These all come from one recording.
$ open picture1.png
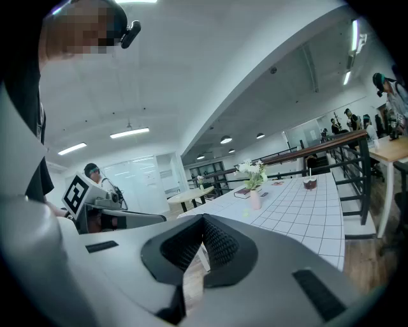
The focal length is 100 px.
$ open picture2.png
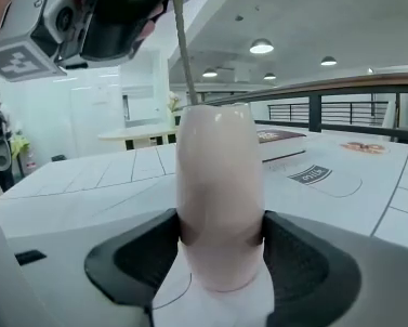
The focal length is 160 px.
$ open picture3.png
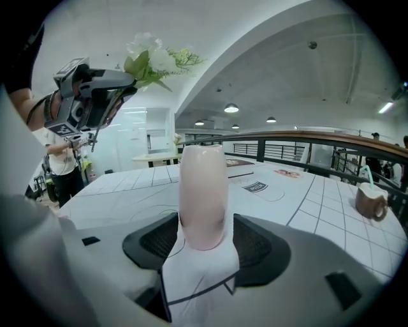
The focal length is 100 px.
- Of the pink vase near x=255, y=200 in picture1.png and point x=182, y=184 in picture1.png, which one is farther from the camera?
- point x=182, y=184 in picture1.png
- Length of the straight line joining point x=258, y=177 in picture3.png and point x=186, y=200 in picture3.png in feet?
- 1.1 feet
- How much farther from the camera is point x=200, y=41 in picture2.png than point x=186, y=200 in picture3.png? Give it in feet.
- 12.2 feet
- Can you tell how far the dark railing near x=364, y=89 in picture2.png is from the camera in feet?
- 1.5 feet
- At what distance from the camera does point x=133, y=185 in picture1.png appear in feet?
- 10.1 feet
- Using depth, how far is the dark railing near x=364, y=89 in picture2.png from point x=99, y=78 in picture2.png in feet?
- 12.8 feet
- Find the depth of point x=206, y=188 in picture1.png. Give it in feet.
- 6.2 feet
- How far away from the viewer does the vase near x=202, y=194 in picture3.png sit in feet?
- 0.3 feet
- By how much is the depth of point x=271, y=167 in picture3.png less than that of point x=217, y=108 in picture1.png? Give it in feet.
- 3.8 feet
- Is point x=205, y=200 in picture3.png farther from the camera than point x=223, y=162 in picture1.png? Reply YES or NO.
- NO
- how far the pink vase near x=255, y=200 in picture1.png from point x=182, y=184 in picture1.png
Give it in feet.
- 12.8 feet
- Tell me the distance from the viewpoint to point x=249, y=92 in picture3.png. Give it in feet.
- 10.2 feet
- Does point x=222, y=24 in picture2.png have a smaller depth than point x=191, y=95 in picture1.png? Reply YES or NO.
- NO
